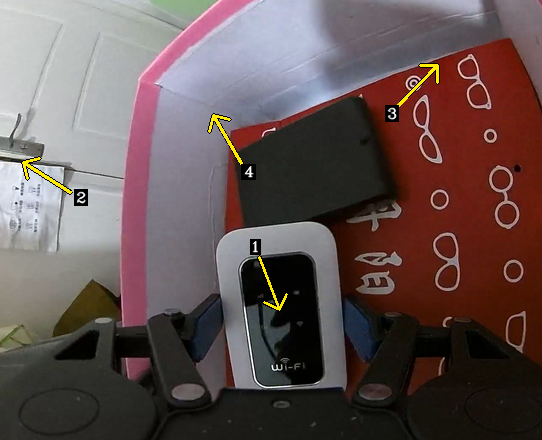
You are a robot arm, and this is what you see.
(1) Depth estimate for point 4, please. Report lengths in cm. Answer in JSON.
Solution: {"answer_cm": 21.1}
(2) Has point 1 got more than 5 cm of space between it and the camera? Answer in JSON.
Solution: {"answer": true}
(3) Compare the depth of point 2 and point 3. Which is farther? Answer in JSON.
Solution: {"answer": "point 2"}
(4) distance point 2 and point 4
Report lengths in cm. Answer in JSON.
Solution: {"answer_cm": 99.9}
